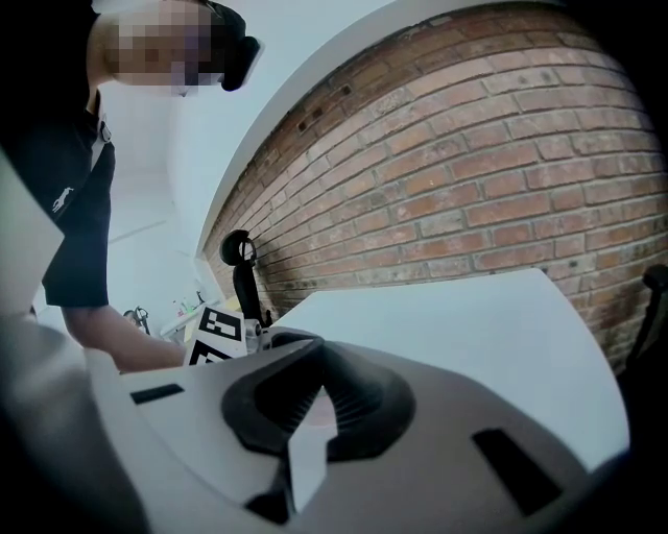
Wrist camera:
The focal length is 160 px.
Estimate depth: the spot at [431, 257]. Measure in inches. It's roughly 15.1 in from the lens.
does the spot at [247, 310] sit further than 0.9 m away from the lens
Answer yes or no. no
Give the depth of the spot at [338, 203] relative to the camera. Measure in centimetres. The depth is 48.4 cm.
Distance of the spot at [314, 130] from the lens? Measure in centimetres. About 41.9 cm from the camera.
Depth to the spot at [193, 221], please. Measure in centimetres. Estimated at 113.1 cm.
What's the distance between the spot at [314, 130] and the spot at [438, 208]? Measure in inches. It's about 17.4 in.
